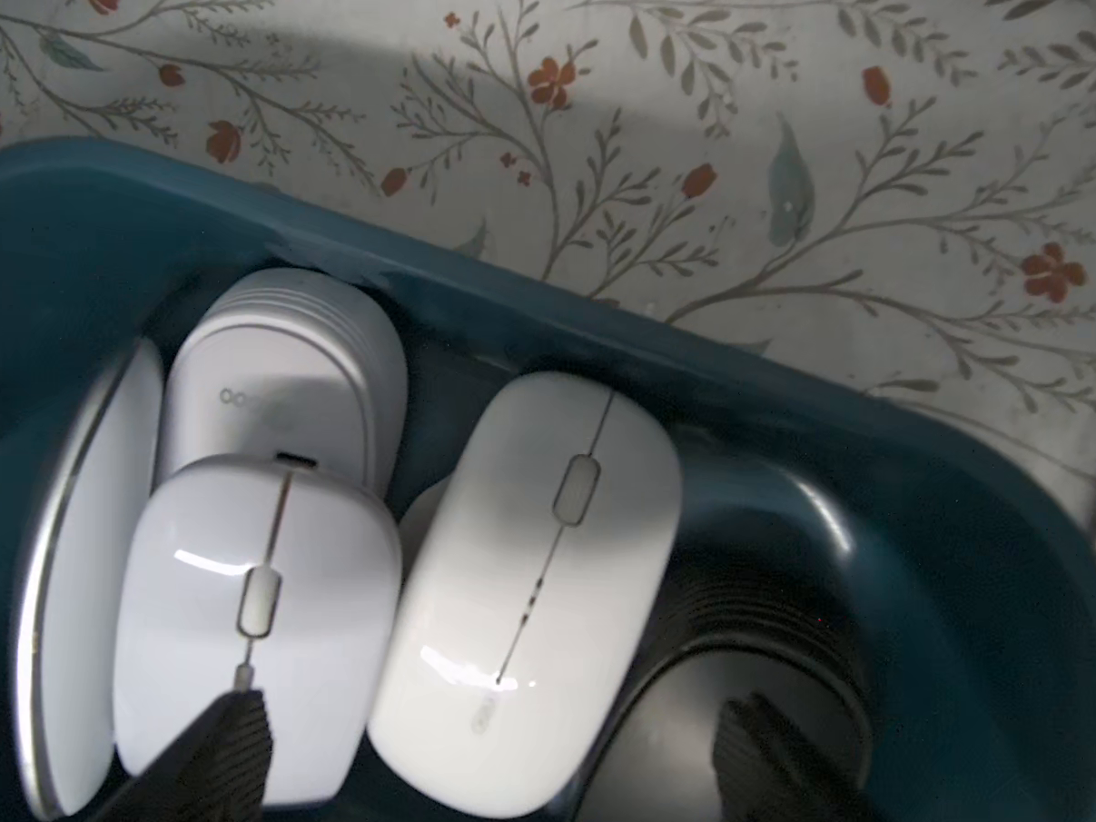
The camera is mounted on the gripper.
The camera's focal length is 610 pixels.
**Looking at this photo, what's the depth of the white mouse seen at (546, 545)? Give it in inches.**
5.2 inches

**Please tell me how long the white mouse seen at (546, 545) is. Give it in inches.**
3.9 inches

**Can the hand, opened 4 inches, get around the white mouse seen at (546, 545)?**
yep

